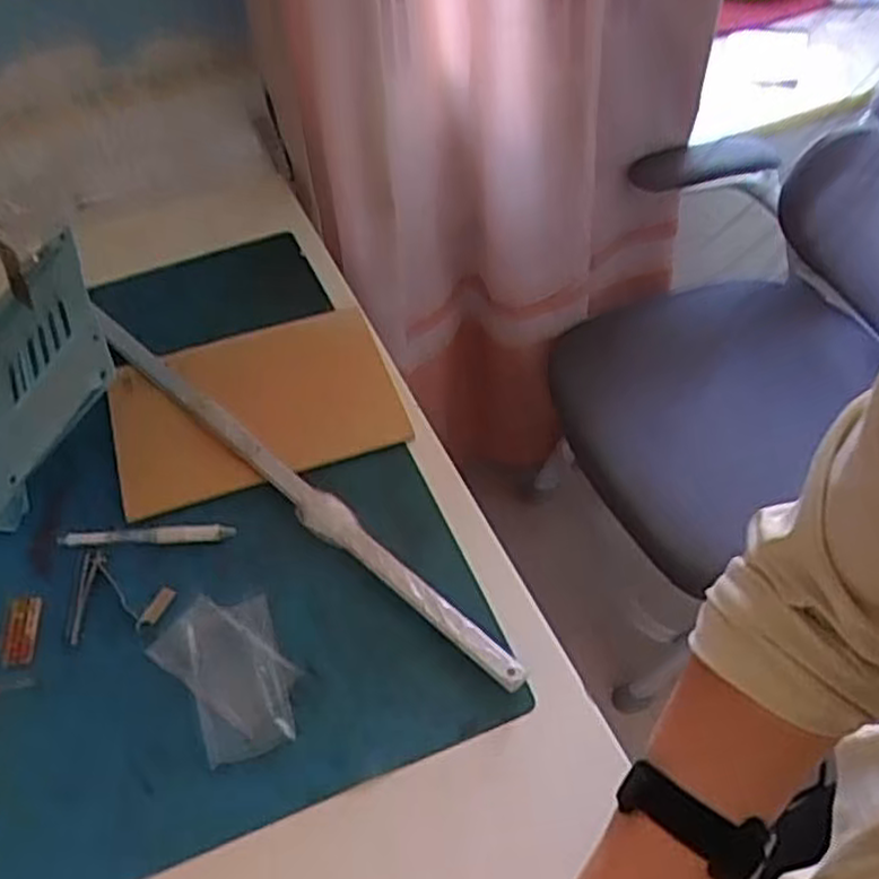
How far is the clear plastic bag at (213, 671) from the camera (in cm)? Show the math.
Edges: (193, 598), (264, 754)
Actual size across the line of sight ~ 12.1 cm
Size in pixels = sqrt((264 - 193)**2 + (754 - 598)**2) = 171 px
Focal length ~ 820 px
Depth = focal length * actual size / size in pixels = 820 * 12.1 / 171 = 58.0 cm
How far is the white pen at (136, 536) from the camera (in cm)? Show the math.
Edges: (59, 537), (236, 533)
Actual size across the line of sight ~ 14.1 cm
Size in pixels = sqrt((236 - 59)**2 + (537 - 533)**2) = 177 px
Depth = focal length * actual size / size in pixels = 820 * 14.1 / 177 = 65.3 cm
